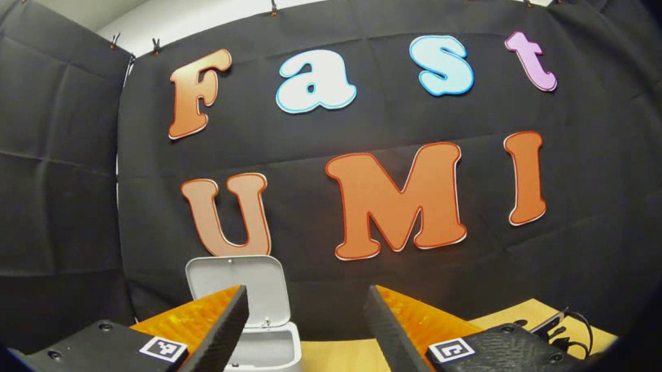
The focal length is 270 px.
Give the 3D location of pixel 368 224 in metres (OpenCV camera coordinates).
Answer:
(0.105, 0.125, 0.723)

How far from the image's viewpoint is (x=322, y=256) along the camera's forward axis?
2.450ft

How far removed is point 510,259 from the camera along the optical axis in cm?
68.9

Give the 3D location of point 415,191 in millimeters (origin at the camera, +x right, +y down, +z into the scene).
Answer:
(236, 20, 704)

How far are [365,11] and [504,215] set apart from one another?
0.964m

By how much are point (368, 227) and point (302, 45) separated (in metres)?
0.751

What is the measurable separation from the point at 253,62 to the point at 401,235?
84.9 centimetres

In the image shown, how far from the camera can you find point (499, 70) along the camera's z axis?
0.692 metres

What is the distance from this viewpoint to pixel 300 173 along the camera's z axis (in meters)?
0.747

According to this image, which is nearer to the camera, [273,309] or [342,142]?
[273,309]

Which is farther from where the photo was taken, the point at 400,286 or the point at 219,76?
the point at 219,76

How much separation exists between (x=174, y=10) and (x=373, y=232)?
2280 millimetres

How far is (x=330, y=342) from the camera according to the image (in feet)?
2.653

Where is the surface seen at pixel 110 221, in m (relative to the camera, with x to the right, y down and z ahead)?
(-0.835, 0.183, 0.726)

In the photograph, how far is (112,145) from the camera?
785 millimetres

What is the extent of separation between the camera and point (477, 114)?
696 millimetres

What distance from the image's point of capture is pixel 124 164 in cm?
80.0

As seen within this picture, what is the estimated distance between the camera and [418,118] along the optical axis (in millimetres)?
719

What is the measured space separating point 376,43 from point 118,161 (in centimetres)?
113.2

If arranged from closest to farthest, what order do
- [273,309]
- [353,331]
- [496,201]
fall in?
[273,309] → [496,201] → [353,331]

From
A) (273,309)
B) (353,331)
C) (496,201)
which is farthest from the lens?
(353,331)

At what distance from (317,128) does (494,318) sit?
3.040ft

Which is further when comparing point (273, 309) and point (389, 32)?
point (389, 32)
